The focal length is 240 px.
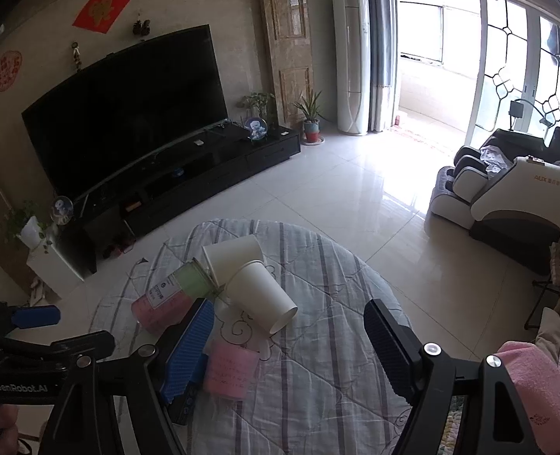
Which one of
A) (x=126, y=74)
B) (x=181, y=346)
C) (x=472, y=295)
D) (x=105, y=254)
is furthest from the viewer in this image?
(x=105, y=254)

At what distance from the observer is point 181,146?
5.590 feet

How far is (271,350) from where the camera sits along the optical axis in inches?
12.06

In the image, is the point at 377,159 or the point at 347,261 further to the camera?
the point at 377,159

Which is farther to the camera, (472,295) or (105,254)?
(105,254)

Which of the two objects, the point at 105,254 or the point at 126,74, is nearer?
the point at 126,74

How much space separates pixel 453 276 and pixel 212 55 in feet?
7.166

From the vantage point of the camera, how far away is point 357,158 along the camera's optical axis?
2091 millimetres

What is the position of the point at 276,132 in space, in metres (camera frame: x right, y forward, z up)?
(-0.039, 2.049, 0.855)

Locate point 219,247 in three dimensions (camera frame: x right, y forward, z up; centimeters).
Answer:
(-9.6, 37.2, -3.2)

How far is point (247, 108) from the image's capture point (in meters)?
2.014

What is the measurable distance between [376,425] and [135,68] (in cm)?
194.7

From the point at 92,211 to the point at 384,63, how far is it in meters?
2.963

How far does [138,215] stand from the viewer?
1.499 metres

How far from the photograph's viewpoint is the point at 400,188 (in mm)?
1732

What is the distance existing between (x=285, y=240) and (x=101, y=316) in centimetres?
41.1

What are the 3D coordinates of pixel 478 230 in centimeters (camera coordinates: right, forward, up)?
(132.5, 120.1, 0.1)

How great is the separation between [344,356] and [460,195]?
150.1 centimetres

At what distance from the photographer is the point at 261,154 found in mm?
1920

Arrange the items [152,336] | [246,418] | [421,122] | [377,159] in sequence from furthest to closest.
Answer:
[421,122], [377,159], [152,336], [246,418]

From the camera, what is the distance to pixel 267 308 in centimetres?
30.2

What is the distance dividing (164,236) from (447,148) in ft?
9.971

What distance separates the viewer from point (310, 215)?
5.195ft
